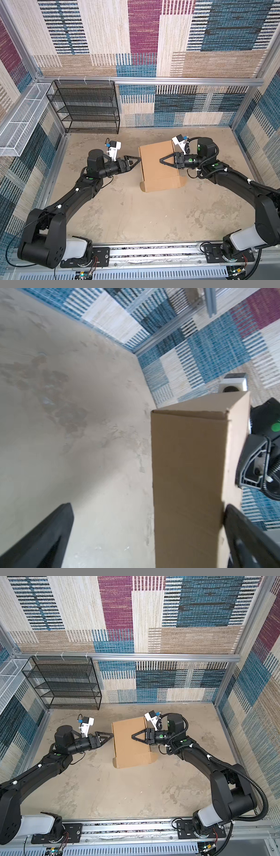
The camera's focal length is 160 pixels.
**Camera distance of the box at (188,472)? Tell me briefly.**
Along the camera's viewing axis, the box at (188,472) is 102 mm out.

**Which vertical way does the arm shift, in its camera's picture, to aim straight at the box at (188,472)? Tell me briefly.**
Pointing the TCP at the box at (188,472) means moving it in the image up.

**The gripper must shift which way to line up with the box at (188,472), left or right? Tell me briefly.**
For alignment with the box at (188,472), the direction of travel is right.

